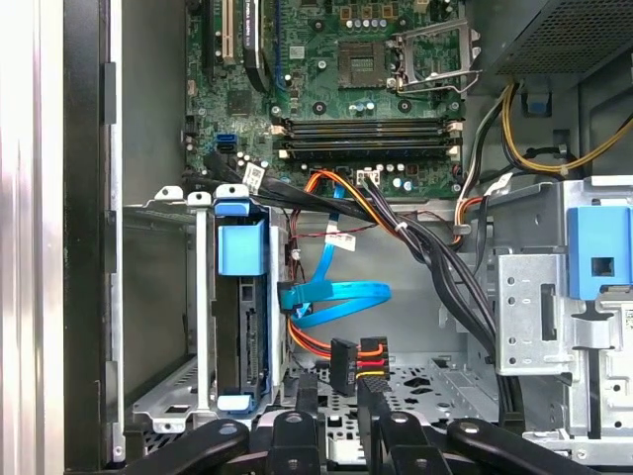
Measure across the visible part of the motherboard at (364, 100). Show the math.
True size ≈ 24.3 cm
Edge pixels: (187, 100), (461, 100)
Size in pixels = 461 - 187 = 274 px
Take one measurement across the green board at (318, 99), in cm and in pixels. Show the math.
True size ≈ 24.0 cm
Edge pixels: (188, 99), (459, 99)
Size in pixels = 459 - 188 = 271 px
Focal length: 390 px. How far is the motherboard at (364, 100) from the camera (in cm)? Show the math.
Depth = focal length · true size / size in pixels = 390 · 24.3 / 274 = 34.6 cm
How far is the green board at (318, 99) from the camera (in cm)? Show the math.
Depth = focal length · true size / size in pixels = 390 · 24.0 / 271 = 34.5 cm
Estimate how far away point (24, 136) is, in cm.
37.7
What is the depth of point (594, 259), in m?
0.188
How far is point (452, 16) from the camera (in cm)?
34.3
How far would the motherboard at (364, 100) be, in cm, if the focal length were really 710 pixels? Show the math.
Depth = focal length · true size / size in pixels = 710 · 24.3 / 274 = 63.0 cm
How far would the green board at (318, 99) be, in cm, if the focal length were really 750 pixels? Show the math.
Depth = focal length · true size / size in pixels = 750 · 24.0 / 271 = 66.4 cm
